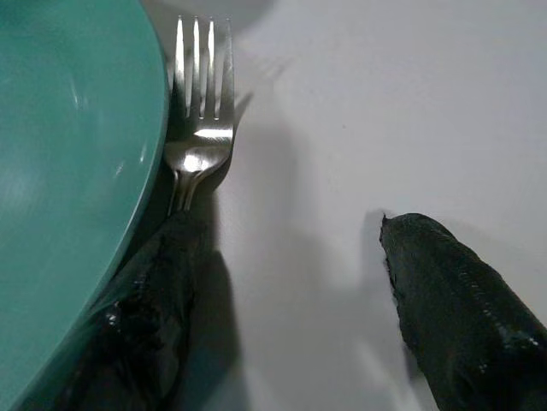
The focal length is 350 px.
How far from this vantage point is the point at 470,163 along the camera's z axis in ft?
0.379

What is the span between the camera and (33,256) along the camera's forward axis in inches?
3.88

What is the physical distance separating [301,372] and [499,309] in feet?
0.164

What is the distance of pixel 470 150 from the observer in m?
0.118

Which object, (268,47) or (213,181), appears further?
(268,47)

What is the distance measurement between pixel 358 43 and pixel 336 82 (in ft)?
0.087

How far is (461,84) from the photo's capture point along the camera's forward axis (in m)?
0.134

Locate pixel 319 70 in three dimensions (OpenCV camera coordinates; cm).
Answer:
(1.8, -5.2, 13.5)

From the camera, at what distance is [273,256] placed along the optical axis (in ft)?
0.340

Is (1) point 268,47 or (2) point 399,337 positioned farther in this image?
(1) point 268,47

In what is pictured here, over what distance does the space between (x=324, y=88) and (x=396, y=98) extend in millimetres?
27

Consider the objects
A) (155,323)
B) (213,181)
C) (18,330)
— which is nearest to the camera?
(155,323)

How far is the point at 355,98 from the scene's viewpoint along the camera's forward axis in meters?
0.129

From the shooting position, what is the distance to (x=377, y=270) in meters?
0.102

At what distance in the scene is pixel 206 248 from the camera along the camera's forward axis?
0.103 m

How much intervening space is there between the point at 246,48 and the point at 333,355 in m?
0.117

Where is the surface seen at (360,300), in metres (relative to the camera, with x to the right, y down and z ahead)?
(0.025, 0.027, 0.098)

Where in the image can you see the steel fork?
(197, 129)
